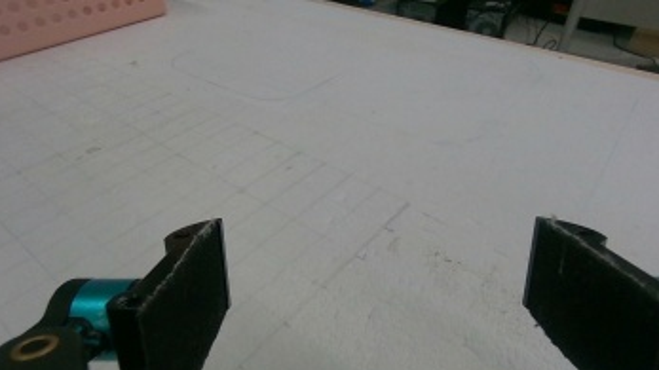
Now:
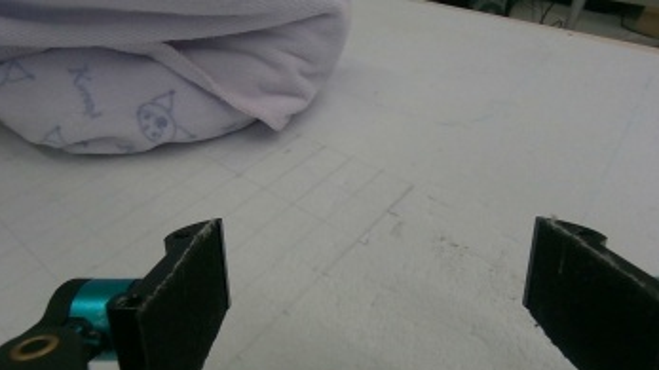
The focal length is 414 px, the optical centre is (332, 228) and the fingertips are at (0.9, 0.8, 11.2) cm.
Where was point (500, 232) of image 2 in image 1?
[491, 248]
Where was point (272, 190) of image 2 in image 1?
[273, 206]
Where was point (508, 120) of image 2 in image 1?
[500, 140]
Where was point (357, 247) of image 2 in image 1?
[355, 262]
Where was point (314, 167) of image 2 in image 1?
[313, 184]
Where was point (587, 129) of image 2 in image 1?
[576, 150]
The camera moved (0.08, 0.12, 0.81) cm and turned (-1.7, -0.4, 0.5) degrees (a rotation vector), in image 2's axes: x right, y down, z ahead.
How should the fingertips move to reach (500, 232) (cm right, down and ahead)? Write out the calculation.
Same point in image 1: (491, 248)
Lens distortion: small
Corrected for the turn = (491, 248) rotated by (1.7, 0.4, -0.5) degrees = (494, 234)
Disparity in x = 494 - 500 = -6 px, too small to triangulate
Depth: about 18.6 cm
Right of the camera = (x - centre x) * depth / focal length = (500 - 332) * 18.6 / 414 = 7.5 cm
Down from the camera = (y - centre y) * depth / focal length = (232 - 228) * 18.6 / 414 = 0.2 cm
Offset = (right, down, depth) - fingertips = (7.5, 0.2, 18.6) - (0.9, 0.8, 11.2) = (6.6, -0.6, 7.4) cm
Between the fingers? no
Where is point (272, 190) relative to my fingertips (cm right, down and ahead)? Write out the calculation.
Same point in image 1: (273, 206)
Lens distortion: small
Corrected for the turn = (273, 206) rotated by (1.7, 0.4, -0.5) degrees = (276, 194)
Disparity in x = 276 - 272 = 4 px, too small to triangulate
Depth: about 20.9 cm
Right of the camera = (x - centre x) * depth / focal length = (272 - 332) * 20.9 / 414 = -3.0 cm
Down from the camera = (y - centre y) * depth / focal length = (190 - 228) * 20.9 / 414 = -1.9 cm
Offset = (right, down, depth) - fingertips = (-3.0, -1.9, 20.9) - (0.9, 0.8, 11.2) = (-3.9, -2.7, 9.7) cm
Between the fingers? no
